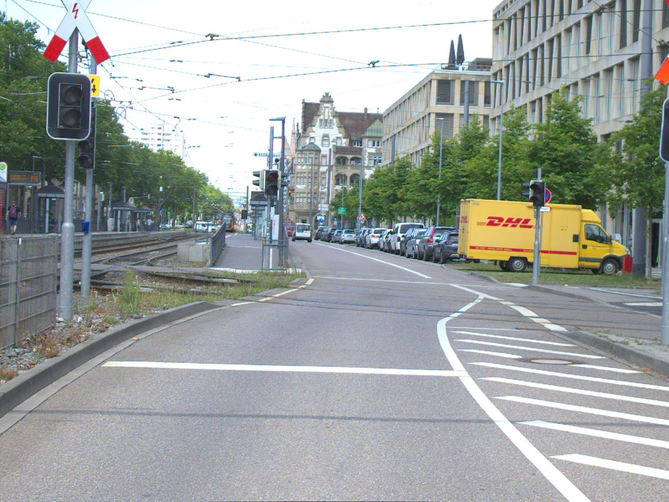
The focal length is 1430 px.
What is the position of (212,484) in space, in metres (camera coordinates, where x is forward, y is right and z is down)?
(8.23, -0.70, 1.33)

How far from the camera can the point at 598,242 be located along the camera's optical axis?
56621mm

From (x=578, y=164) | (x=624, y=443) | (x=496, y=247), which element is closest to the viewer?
(x=624, y=443)

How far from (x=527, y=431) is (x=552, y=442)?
51 centimetres

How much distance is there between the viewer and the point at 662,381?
14.2 meters

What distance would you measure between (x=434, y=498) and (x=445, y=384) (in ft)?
18.1

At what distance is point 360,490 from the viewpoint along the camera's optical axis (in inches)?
318

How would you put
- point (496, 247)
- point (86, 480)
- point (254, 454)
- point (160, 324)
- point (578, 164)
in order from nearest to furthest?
point (86, 480), point (254, 454), point (160, 324), point (496, 247), point (578, 164)

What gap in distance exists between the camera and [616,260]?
2238 inches

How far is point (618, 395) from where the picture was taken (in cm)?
1285

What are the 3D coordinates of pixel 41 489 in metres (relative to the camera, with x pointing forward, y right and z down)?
(7.83, -1.61, 1.30)

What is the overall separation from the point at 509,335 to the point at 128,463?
11.3m

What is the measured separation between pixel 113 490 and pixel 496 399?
5.06 metres

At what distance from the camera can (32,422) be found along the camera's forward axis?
34.0 feet

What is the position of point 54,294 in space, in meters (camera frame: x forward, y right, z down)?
(15.42, -3.02, 0.47)

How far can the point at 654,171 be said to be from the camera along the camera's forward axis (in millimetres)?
48913

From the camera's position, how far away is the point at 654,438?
10301 mm

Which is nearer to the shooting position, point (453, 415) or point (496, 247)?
point (453, 415)

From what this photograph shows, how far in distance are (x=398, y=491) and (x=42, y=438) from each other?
9.32ft

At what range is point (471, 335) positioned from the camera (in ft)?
63.5

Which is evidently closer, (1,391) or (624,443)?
(624,443)

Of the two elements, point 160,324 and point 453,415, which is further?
point 160,324

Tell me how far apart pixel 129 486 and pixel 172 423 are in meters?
2.36
